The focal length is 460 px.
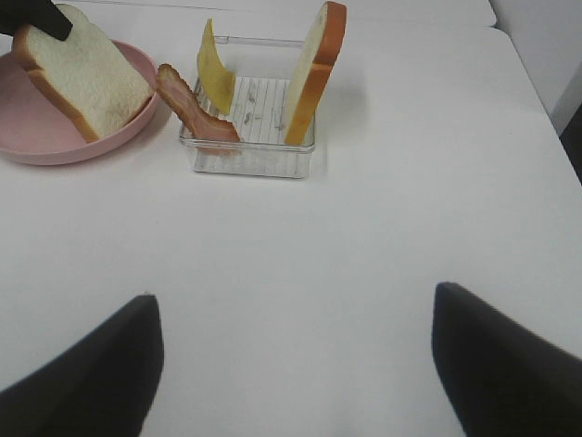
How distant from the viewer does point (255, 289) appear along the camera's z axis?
393 mm

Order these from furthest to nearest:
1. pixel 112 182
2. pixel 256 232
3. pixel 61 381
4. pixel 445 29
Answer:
pixel 445 29
pixel 112 182
pixel 256 232
pixel 61 381

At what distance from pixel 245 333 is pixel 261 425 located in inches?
2.68

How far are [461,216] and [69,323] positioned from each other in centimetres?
35.8

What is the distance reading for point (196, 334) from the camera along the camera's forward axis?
36.9 cm

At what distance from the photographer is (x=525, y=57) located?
599 mm

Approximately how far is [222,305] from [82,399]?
0.309 m

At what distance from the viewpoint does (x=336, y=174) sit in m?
0.478

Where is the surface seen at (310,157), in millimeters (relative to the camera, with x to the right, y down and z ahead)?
(20, -60, 455)

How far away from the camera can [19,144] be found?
0.487 m

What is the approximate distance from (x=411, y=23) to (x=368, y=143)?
26.5 cm

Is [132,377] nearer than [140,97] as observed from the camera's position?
Yes

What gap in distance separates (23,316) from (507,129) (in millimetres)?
514

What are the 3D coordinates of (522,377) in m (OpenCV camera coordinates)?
(0.040, 0.027, 0.081)

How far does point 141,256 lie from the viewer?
41.2cm

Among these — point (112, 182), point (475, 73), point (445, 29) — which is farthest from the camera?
point (445, 29)

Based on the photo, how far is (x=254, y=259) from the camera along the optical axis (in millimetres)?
413

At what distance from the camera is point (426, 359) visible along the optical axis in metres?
0.360

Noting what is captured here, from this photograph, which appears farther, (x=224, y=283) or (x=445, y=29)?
(x=445, y=29)

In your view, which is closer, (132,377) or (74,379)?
(74,379)

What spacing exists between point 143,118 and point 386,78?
11.86 inches

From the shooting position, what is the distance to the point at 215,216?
1.447ft

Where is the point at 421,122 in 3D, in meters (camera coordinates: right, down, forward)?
(0.150, -0.111, 0.532)
